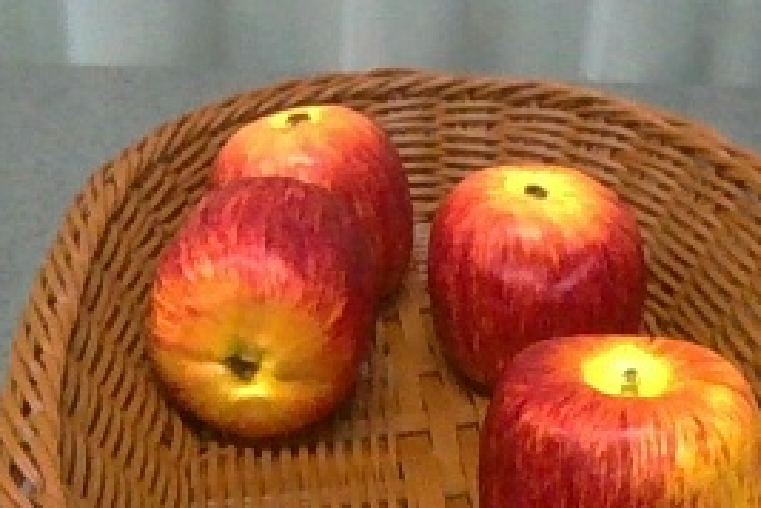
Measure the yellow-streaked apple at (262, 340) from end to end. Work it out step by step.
True span ≈ 7.5 cm
Endpoints: (262, 178), (262, 438)
Span in the image = 438 − 178 = 260 px
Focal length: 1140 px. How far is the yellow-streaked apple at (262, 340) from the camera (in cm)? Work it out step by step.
Distance = focal length × true span / span in the image = 1140 × 7.5 / 260 = 32.9 cm
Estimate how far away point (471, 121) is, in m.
0.458
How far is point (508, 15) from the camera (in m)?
0.692
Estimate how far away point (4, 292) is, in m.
0.437
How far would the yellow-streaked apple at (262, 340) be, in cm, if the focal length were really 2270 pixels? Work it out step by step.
Distance = focal length × true span / span in the image = 2270 × 7.5 / 260 = 65.5 cm
